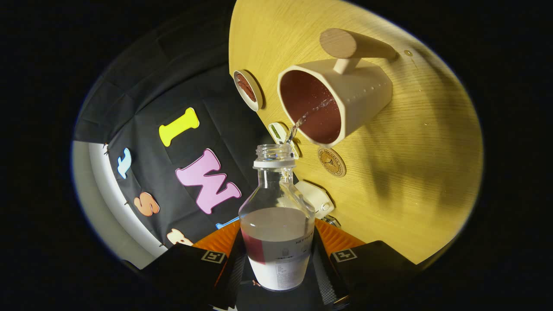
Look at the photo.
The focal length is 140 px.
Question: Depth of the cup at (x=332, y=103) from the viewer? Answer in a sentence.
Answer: It's about 7.1 inches away.

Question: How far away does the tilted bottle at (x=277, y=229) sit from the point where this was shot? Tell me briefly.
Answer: Roughly 3.5 inches.

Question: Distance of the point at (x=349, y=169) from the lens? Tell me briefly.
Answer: 11.8 inches from the camera.

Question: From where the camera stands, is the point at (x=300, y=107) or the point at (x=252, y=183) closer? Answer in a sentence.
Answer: The point at (x=300, y=107) is the nearer one.

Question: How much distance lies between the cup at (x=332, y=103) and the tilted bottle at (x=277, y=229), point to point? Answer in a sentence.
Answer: My estimate is 7.6 inches.

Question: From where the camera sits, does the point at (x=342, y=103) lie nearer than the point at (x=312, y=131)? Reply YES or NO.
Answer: YES

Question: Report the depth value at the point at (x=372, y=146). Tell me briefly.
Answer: About 8.1 inches from the camera.

